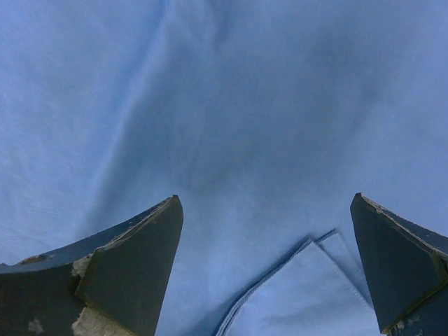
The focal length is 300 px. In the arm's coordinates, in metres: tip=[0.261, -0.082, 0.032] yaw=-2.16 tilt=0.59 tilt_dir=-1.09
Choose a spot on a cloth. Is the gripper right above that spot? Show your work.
Cloth: pixel (265, 106)
Where the gripper would land: (253, 184)
Error right in the picture: about 0.006 m
Error up in the picture: about 0.043 m
Picture right, in the arm's axes = (cos(yaw), sin(yaw)) = (cos(-2.16), sin(-2.16)) = (-0.556, -0.831)
Picture up, in the arm's axes = (-sin(yaw), cos(yaw)) = (0.831, -0.556)
Move = error right * picture right + error up * picture up = 0.006 * (-0.556, -0.831) + 0.043 * (0.831, -0.556) = (0.032, -0.029) m
New position = tip + move = (0.261, -0.082) + (0.032, -0.029) = (0.293, -0.111) m
Distance to move = sqrt(0.032^2 + (-0.029)^2) = 0.043 m
Lined up (within 0.02 m)? 0.043 >= 0.02, so no
